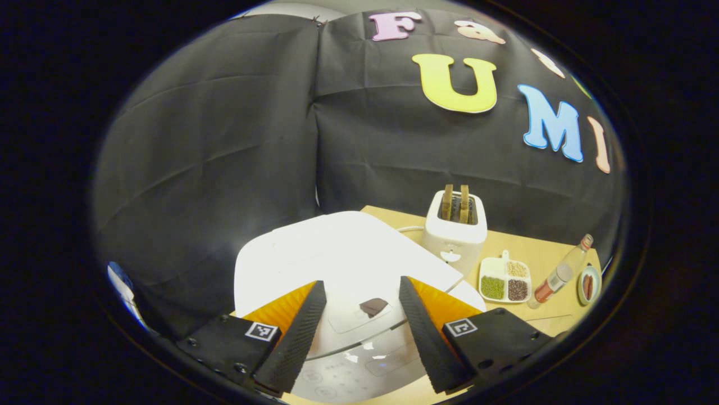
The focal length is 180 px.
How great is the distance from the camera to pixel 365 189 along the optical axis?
825 millimetres

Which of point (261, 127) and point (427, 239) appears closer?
point (427, 239)

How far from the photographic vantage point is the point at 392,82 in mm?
548

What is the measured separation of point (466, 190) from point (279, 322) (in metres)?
0.431

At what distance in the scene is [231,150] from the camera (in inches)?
19.39

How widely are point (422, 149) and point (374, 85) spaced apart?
370 mm

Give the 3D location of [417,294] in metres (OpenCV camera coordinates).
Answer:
(0.042, 0.075, 0.116)

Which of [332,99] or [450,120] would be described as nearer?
[450,120]

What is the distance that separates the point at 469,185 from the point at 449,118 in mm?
305

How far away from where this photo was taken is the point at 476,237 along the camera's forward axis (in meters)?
0.270

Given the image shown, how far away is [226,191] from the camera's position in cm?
51.5

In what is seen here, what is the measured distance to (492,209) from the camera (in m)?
0.596

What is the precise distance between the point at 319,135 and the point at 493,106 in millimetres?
786

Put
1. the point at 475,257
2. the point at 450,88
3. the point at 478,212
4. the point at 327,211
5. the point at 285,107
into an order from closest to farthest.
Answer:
the point at 475,257 → the point at 478,212 → the point at 450,88 → the point at 285,107 → the point at 327,211

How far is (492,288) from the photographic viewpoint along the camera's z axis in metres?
0.288

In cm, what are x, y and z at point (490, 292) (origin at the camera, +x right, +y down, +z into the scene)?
(29.2, 22.0, 28.3)

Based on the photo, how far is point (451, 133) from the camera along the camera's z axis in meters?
0.559

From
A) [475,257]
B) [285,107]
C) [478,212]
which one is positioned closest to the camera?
[475,257]

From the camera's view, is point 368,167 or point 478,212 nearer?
point 478,212

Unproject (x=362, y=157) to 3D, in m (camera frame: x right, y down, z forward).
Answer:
(0.003, -0.243, 0.761)

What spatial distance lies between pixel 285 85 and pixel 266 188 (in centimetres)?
52.8

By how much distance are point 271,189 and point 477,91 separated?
3.087 feet

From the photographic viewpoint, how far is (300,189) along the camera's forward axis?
0.791 metres
